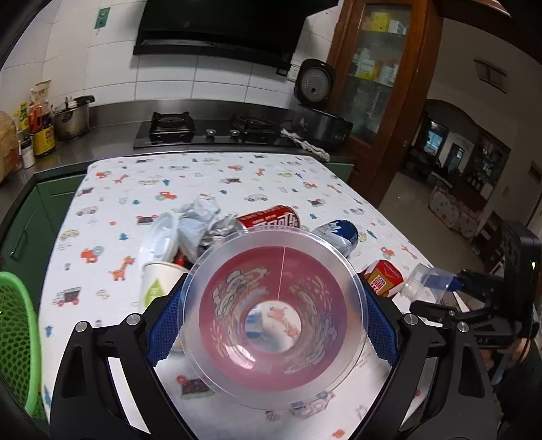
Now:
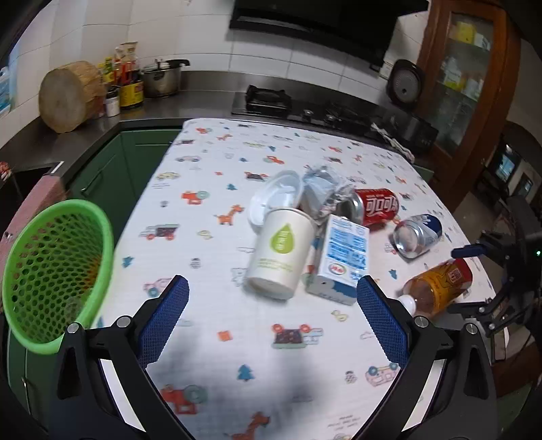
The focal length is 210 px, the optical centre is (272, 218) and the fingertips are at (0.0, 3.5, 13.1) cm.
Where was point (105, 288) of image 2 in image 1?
[39, 359]
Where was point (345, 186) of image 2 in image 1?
[222, 220]
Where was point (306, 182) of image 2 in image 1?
[179, 225]
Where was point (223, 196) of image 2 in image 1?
[116, 248]
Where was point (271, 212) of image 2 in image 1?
[145, 266]
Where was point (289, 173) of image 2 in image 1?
[167, 215]
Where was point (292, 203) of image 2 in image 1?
[169, 250]
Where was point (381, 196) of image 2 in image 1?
[273, 216]
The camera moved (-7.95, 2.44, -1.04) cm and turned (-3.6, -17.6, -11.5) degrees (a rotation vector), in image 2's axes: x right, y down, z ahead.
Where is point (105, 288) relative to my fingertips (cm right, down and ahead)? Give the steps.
In image 1: (39, 359)
Lens distortion: too large to triangulate
Depth ~ 17.7 cm
Right of the camera ~ -19.7 cm
Down from the camera ~ 8.3 cm
Offset = (right, down, depth) - fingertips = (-19.7, 8.3, 17.7) - (0.0, 3.5, 13.1) = (-19.7, 4.8, 4.6) cm
Would the fingertips close on that exact spot? no
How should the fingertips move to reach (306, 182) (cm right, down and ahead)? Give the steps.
In image 1: (179, 225)
Lens distortion: too large to triangulate
Depth ~ 26.3 cm
Right of the camera = (x - centre x) * depth / focal length = (306 - 272) * 26.3 / 210 = 4.3 cm
Down from the camera = (y - centre y) * depth / focal length = (182 - 218) * 26.3 / 210 = -4.5 cm
Offset = (right, down, depth) - fingertips = (4.3, -4.5, 26.3) - (0.0, 3.5, 13.1) = (4.3, -8.0, 13.2) cm
Would the fingertips close on that exact spot? no
